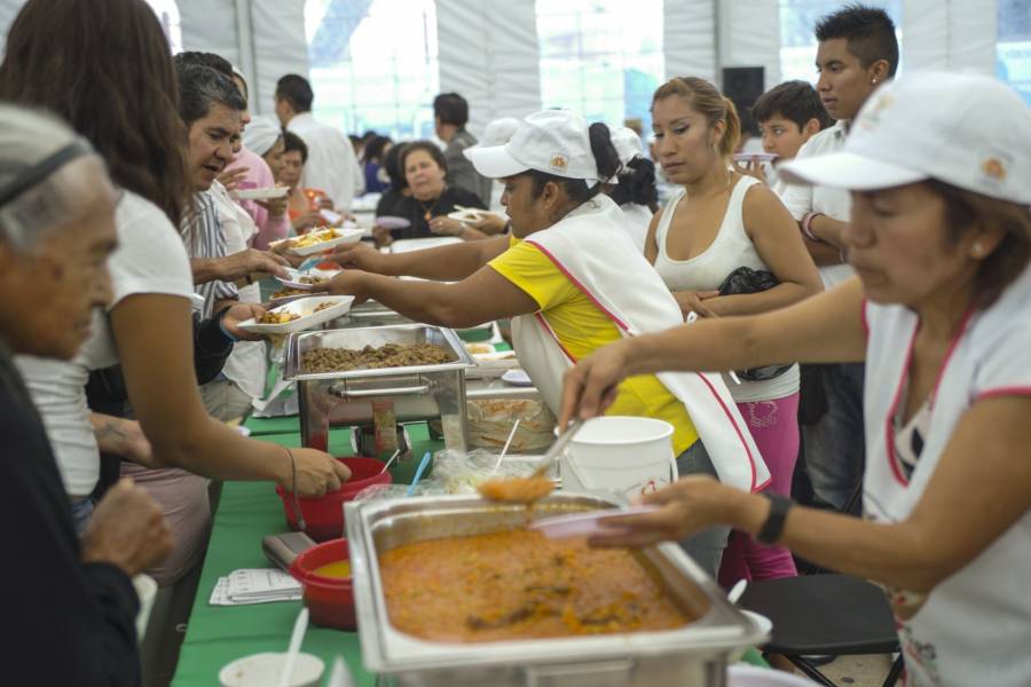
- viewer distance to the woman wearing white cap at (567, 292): 10.3 feet
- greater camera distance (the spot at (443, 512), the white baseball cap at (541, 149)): the white baseball cap at (541, 149)
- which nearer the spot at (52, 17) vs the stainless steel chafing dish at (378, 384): the spot at (52, 17)
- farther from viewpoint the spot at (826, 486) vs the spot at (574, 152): the spot at (826, 486)
